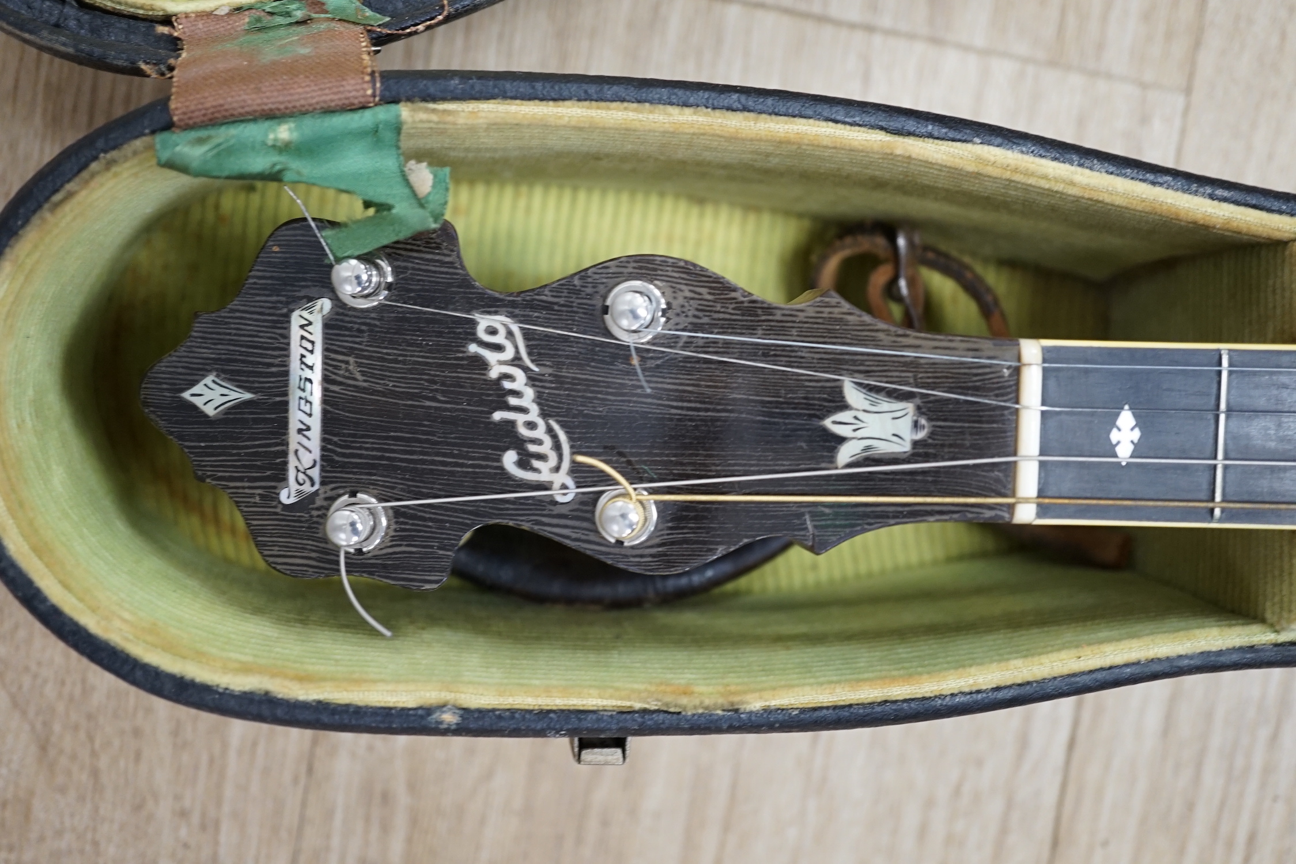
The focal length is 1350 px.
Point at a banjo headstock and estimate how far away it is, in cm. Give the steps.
Location: (570, 408)
Opposite edges: (143, 395), (1011, 427)
Apparent size = √((1011 - 143)² + (427 - 395)²) = 869 px
Real size ≈ 14.9 cm
Depth = focal length × real size / apparent size = 1350 × 14.9 / 869 = 23.1 cm
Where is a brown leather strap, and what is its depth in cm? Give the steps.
Location: (267, 69)
Opposite edges: (176, 71), (373, 66)
Apparent size = √((373 - 176)² + (71 - 66)²) = 197 px
Real size ≈ 3.2 cm
Depth = focal length × real size / apparent size = 1350 × 3.2 / 197 = 21.9 cm
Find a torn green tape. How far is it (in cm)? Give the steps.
Location: (323, 165)
Opposite edges: (159, 134), (448, 198)
Apparent size = √((448 - 159)² + (198 - 134)²) = 296 px
Real size ≈ 4.7 cm
Depth = focal length × real size / apparent size = 1350 × 4.7 / 296 = 21.4 cm
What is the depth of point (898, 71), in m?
0.299
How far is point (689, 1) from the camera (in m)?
0.295
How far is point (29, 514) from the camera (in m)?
0.225
